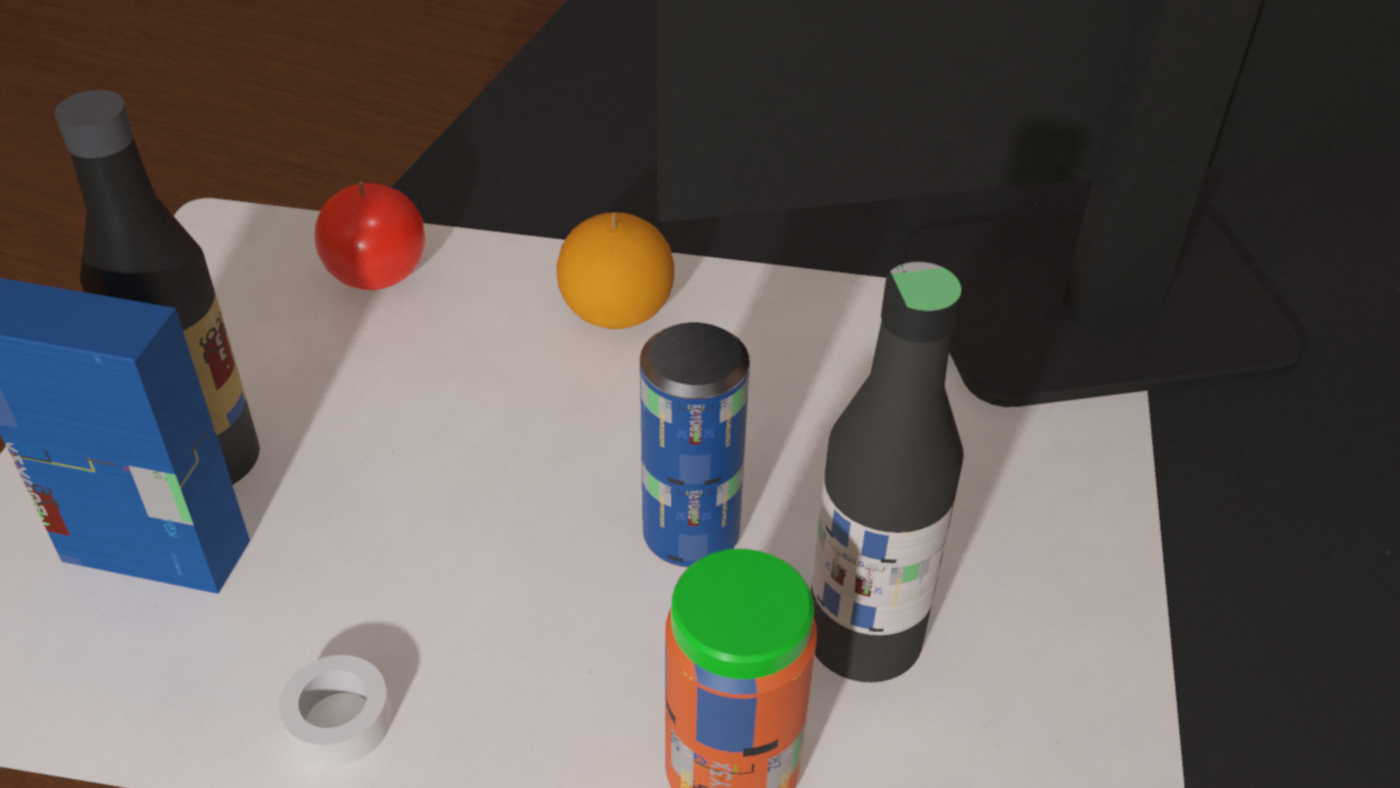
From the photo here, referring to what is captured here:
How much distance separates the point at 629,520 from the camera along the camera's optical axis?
0.766m

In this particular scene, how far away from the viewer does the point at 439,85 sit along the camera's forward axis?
7.264ft

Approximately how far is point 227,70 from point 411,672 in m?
1.786

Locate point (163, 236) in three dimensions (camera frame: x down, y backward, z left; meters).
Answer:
(-0.076, -0.675, 0.260)

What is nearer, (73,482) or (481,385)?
(73,482)

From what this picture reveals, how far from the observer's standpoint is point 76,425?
2.135ft

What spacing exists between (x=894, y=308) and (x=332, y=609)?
348mm

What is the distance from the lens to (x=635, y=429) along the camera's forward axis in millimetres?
816

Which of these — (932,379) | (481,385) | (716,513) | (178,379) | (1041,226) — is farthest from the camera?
(1041,226)

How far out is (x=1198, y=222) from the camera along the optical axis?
954mm

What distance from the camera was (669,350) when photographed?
66.7cm

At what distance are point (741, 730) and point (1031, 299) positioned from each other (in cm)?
42.2

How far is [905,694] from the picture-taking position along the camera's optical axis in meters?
0.688

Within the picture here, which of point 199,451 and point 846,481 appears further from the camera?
point 199,451

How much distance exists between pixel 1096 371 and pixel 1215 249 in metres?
0.160

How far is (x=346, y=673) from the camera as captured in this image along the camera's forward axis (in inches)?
26.41

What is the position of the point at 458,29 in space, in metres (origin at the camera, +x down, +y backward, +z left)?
(-0.613, -2.340, 0.406)
